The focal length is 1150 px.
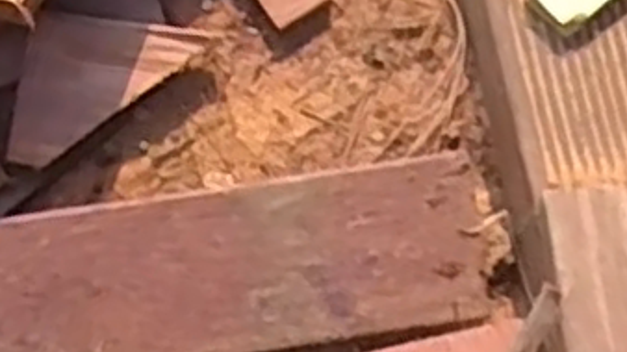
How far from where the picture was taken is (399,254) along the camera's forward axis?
1.492ft

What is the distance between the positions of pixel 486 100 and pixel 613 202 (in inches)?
3.43

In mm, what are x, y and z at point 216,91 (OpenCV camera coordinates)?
(-41, -36, 486)

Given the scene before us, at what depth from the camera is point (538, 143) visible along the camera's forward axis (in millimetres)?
449

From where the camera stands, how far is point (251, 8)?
494mm

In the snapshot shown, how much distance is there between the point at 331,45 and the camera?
1.620ft

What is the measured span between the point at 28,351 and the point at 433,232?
162 millimetres

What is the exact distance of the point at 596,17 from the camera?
0.461 meters

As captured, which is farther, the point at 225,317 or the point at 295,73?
the point at 295,73

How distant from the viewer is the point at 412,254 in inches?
17.95

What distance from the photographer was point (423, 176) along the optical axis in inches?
17.96

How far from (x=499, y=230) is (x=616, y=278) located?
0.064 m

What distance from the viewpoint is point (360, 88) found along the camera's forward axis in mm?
490

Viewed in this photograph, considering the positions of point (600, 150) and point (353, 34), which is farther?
point (353, 34)

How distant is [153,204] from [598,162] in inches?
6.65

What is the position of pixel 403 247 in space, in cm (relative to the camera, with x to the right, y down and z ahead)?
(3.5, 2.8, 45.5)

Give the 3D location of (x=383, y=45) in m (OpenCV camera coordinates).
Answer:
(0.030, -0.056, 0.494)

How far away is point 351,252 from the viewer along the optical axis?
0.453m

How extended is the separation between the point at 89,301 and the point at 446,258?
5.48 inches

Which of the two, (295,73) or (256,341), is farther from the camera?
(295,73)

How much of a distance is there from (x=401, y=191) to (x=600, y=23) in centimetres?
10.2
